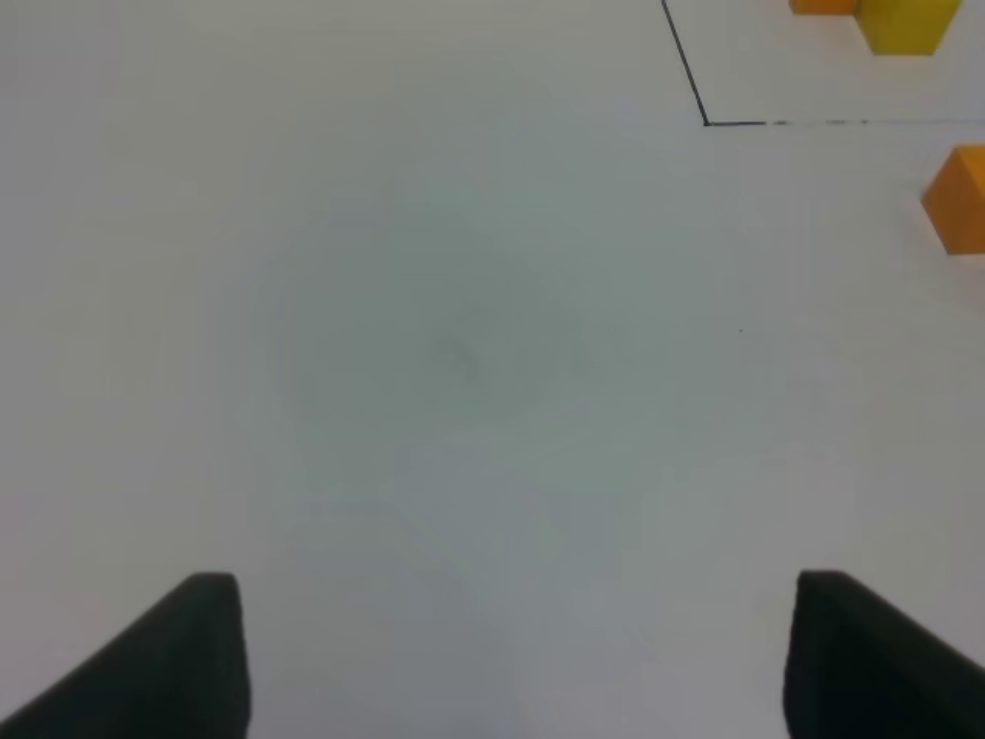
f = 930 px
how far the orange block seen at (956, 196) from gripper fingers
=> Around 16.8 inches
